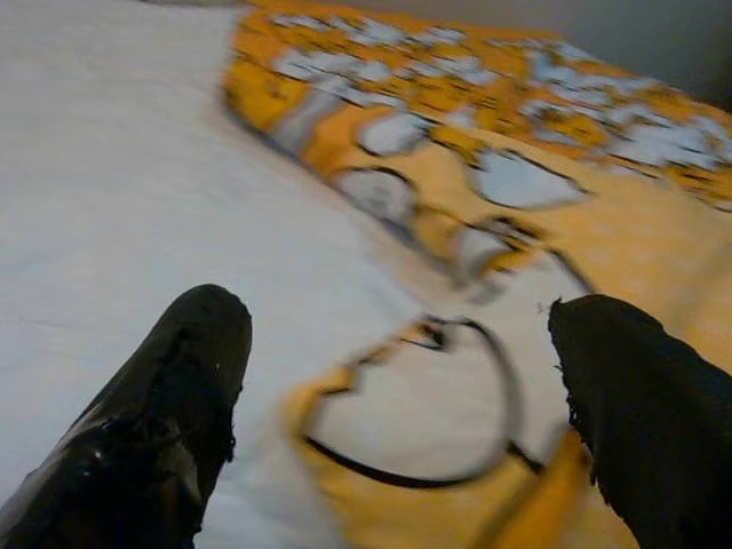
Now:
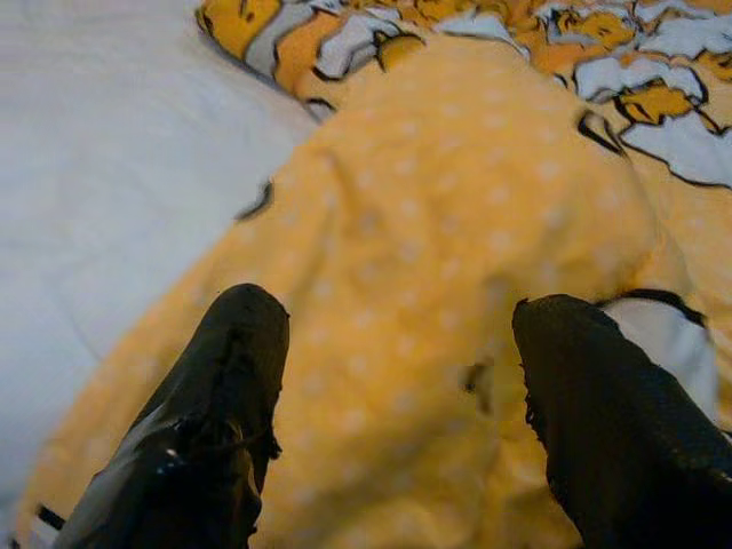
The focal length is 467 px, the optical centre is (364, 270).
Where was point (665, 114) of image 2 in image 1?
hidden
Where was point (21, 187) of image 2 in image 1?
[59, 254]
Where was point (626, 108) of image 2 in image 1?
hidden
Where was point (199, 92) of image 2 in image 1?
[223, 165]
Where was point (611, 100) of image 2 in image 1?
hidden
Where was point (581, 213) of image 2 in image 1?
hidden
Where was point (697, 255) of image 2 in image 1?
hidden
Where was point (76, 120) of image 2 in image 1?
[108, 187]
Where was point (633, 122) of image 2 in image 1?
hidden
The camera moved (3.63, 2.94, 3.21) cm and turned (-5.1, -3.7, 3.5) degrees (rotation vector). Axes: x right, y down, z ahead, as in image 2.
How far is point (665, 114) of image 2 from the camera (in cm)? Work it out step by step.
Match in image 1: hidden, so can't triangulate
Estimated depth ≈ 40.8 cm
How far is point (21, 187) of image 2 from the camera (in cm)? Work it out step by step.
Match in image 1: (59, 254)
Lens distortion: small
Corrected for the turn = (59, 254) rotated by (5.1, 3.7, -3.5) degrees = (97, 231)
Disparity in x = 97 - 21 = 76 px
Pixels from centre = 97 - 364 = -267 px
Depth = (focal length · move right - pixels from centre · move ahead) / disparity = (467 · 3.63 - (-267) · 3.21) / 76 = (1695.21 - (-857.07)) / 76 = 2552.28 / 76 = 33.6 cm
